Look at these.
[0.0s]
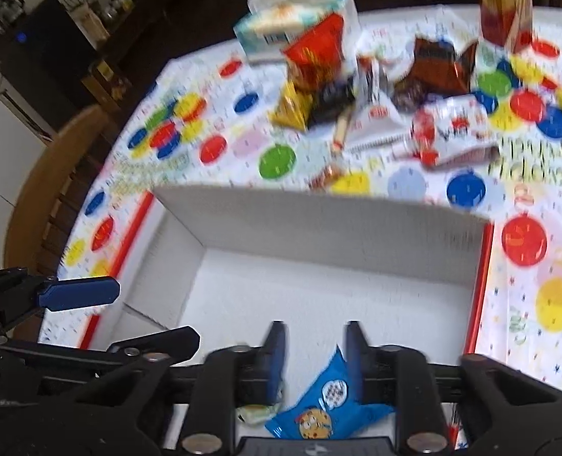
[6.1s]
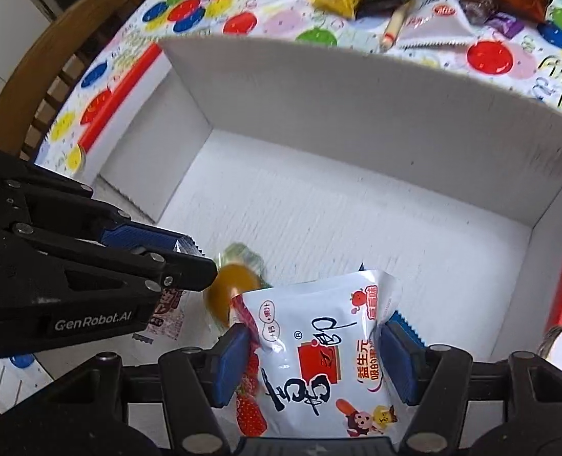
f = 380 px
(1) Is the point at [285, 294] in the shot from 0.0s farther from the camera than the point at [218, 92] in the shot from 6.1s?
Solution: yes
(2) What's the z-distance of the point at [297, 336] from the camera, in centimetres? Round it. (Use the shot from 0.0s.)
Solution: 32 centimeters
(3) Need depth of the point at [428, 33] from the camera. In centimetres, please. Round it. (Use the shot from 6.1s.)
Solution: 30 centimeters
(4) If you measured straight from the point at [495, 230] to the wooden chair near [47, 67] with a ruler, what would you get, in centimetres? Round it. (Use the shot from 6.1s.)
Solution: 71 centimeters
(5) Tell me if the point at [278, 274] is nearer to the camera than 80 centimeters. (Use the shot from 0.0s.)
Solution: yes
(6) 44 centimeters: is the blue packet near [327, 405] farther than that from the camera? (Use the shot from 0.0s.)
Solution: no
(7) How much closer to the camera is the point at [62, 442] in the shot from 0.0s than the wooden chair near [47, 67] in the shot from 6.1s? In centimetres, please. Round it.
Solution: 50 centimeters
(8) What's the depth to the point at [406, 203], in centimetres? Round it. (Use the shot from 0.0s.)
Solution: 23 centimeters
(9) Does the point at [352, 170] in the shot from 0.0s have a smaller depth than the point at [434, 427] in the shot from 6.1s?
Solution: no
